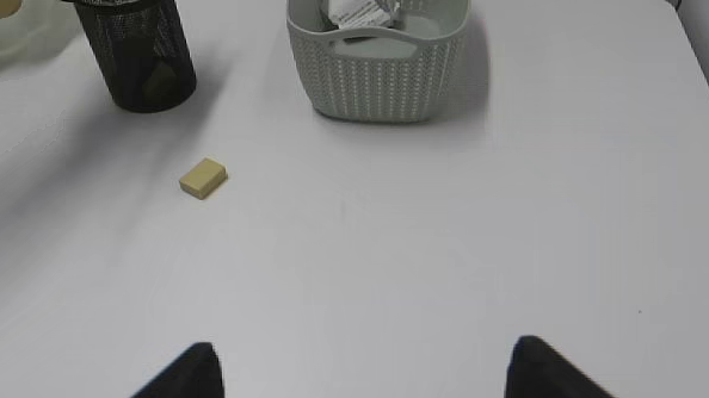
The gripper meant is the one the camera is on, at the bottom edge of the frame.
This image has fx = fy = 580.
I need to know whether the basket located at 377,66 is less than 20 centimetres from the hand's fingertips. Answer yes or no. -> no
